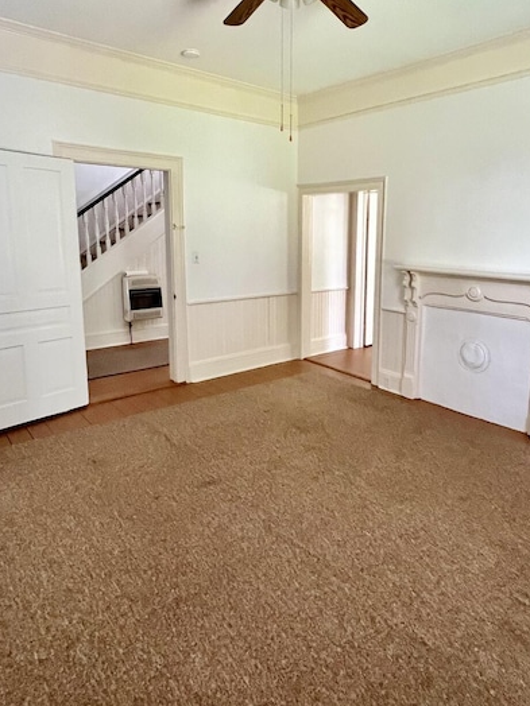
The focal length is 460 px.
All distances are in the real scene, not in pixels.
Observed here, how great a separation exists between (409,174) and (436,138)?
15.0 inches

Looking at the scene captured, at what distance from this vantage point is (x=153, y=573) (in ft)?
7.32

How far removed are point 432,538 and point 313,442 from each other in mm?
1199

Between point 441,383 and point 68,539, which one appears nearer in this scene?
point 68,539

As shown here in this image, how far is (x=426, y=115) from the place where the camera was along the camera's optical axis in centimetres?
364

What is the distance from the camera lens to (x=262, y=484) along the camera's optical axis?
9.49 ft

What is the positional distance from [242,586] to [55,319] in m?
2.71

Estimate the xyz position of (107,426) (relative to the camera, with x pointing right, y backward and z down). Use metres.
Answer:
(-1.21, -3.78, 0.54)

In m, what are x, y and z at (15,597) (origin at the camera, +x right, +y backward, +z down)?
(-1.03, -2.13, 1.00)

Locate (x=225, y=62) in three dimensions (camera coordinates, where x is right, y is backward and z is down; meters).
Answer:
(-0.33, -3.77, -2.54)

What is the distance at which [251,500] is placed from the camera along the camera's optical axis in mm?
2736

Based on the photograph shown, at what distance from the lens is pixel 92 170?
6.70 m

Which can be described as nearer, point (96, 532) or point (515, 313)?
point (96, 532)

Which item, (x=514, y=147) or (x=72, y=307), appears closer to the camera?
(x=514, y=147)

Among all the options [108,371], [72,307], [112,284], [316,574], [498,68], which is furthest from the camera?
[112,284]

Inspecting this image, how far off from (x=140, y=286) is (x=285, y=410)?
127 inches

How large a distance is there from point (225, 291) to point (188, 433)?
1782mm

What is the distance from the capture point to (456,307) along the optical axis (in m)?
3.73

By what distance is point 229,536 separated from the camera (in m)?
2.44

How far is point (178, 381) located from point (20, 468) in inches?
70.0

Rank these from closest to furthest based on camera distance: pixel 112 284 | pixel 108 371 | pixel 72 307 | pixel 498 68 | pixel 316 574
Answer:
pixel 316 574 → pixel 498 68 → pixel 72 307 → pixel 108 371 → pixel 112 284

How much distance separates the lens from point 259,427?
367 cm

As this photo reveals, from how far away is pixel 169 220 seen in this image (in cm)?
435
